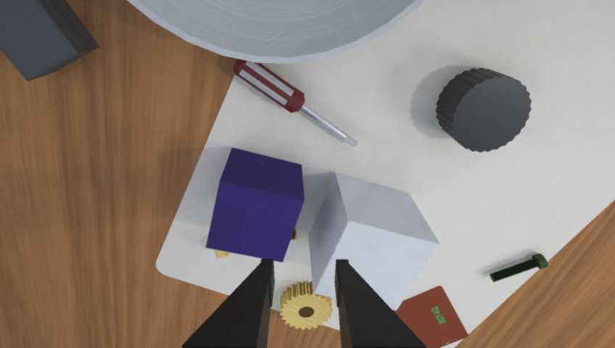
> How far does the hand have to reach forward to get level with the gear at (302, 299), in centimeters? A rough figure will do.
9 cm
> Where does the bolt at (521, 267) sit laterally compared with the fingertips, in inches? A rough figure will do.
right 7 in
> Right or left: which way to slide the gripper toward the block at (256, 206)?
left
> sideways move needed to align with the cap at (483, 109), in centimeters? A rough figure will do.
right 11 cm
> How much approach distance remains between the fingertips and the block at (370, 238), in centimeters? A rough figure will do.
4 cm
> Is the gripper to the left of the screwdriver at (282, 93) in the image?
no
